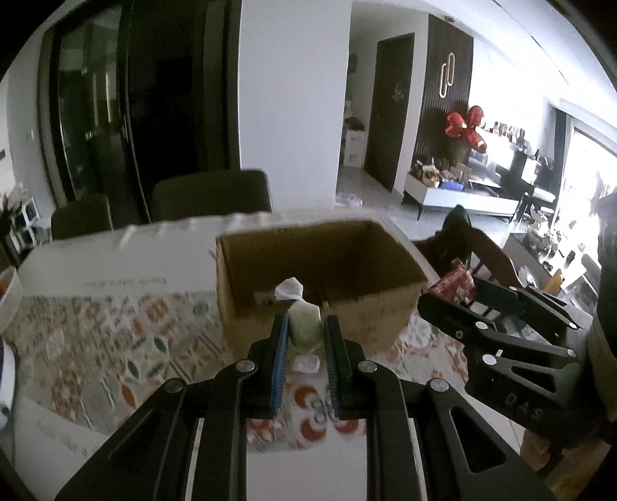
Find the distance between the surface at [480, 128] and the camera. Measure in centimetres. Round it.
around 183 centimetres
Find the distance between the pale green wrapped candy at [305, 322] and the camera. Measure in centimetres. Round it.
around 12 centimetres
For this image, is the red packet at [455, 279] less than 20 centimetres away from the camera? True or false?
true
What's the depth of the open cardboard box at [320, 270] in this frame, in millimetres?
around 377 millimetres
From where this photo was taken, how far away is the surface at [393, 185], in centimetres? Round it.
around 266 centimetres
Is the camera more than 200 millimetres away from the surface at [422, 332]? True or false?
true
